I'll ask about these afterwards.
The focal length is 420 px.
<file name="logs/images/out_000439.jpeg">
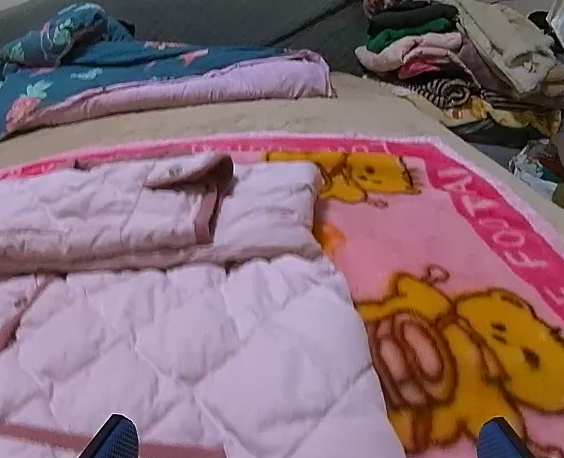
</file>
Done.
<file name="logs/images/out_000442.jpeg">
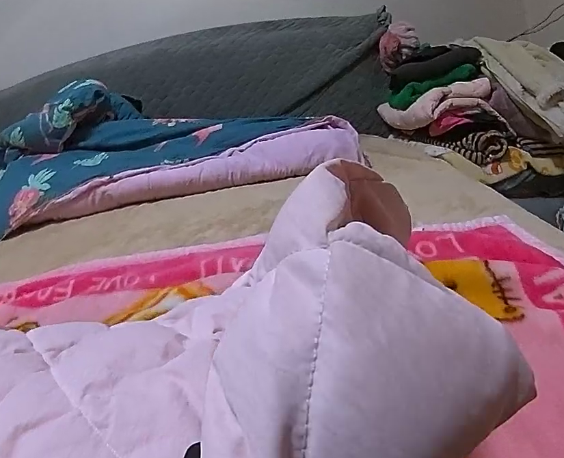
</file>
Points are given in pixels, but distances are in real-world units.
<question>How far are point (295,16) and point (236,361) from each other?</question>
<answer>86.8 inches</answer>
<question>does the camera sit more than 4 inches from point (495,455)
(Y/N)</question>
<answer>Y</answer>
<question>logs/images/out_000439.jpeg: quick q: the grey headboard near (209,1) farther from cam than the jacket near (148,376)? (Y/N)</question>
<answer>Y</answer>
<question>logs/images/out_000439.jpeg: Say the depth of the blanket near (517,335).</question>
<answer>11.0 inches</answer>
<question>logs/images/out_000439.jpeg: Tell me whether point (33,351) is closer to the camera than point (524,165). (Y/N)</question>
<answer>Y</answer>
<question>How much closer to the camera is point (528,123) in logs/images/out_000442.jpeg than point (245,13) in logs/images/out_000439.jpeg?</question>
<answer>20.1 inches</answer>
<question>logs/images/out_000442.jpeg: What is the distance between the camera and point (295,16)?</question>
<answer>77.6 inches</answer>
